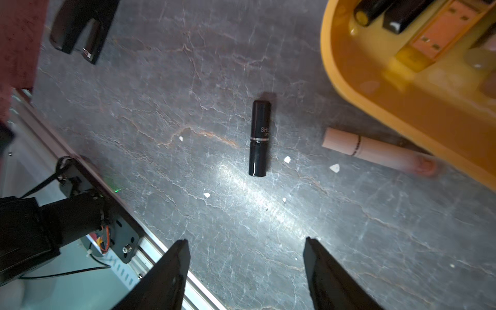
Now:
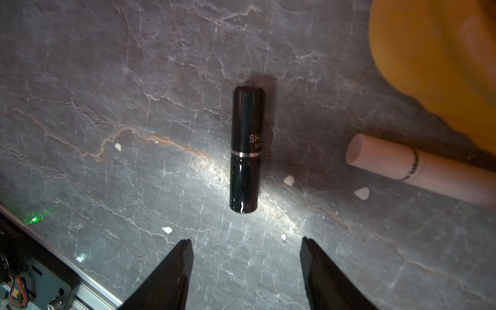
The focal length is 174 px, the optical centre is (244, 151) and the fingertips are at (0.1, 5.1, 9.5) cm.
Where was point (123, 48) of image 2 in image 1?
[190, 80]
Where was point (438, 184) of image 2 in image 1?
[374, 156]
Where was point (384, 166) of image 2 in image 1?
[340, 146]
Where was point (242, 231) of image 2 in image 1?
[256, 195]
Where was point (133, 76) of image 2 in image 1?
[194, 96]
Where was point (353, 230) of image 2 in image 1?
[330, 194]
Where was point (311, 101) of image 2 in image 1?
[299, 109]
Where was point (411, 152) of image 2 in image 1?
[356, 137]
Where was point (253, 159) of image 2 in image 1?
[263, 142]
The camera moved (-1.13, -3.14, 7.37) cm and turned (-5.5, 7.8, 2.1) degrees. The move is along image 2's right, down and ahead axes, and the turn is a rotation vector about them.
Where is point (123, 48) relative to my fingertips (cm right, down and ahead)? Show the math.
Same point in image 1: (190, 80)
Lens distortion: small
Without the rotation = (190, 80) rotated by (5.5, -7.8, -2.1) degrees = (156, 58)
Parallax in x = 156 - 123 = 33 px
Pixels from centre = 156 - 244 = -88 px
Depth = (focal length · move right - pixels from centre · move ahead) / parallax = (174 · (-1.13) - (-88) · 7.37) / 33 = (-196.62 - (-648.56)) / 33 = 451.94 / 33 = 13.7 cm
Right of the camera ≈ -9.6 cm
Down from the camera ≈ -7.5 cm
Offset = (right, down, depth) - fingertips = (-9.6, -7.5, 13.7) - (0.1, 5.1, 9.5) = (-9.7, -12.6, 4.2) cm
Would closing now pinch that exact spot? no
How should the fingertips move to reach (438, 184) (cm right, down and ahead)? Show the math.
Same point in image 1: (374, 156)
Lens distortion: small
Without the rotation = (374, 156) rotated by (5.5, -7.8, -2.1) degrees = (340, 136)
Parallax in x = 340 - 438 = -98 px
Pixels from centre = 340 - 244 = 96 px
Depth = (focal length · move right - pixels from centre · move ahead) / parallax = (174 · (-1.13) - 96 · 7.37) / (-98) = (-196.62 - 707.52) / (-98) = -904.14 / (-98) = 9.2 cm
Right of the camera ≈ 10.3 cm
Down from the camera ≈ 1.6 cm
Offset = (right, down, depth) - fingertips = (10.3, 1.6, 9.2) - (0.1, 5.1, 9.5) = (10.2, -3.5, -0.3) cm
Would closing now pinch that exact spot? no
